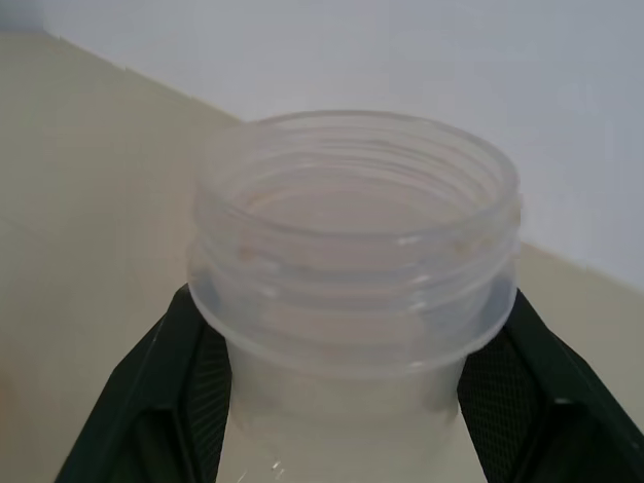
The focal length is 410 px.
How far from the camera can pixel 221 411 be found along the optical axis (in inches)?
2.82

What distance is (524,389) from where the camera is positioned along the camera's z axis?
2.48 inches

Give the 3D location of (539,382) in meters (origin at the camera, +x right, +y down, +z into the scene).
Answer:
(0.033, 0.021, 0.060)

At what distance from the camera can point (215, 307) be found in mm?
72

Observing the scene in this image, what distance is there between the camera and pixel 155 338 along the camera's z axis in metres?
0.065

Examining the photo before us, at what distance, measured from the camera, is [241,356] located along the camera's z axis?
0.229 feet

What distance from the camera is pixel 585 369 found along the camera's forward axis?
0.207 ft

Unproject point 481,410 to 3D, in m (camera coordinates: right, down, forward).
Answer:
(0.029, 0.030, 0.072)

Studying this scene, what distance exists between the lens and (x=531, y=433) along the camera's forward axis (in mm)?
62

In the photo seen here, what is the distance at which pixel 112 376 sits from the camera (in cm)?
6.2

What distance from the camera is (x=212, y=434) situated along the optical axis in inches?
2.65

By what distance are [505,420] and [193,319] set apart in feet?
0.178

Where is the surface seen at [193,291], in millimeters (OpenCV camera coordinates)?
(-23, 9, 73)
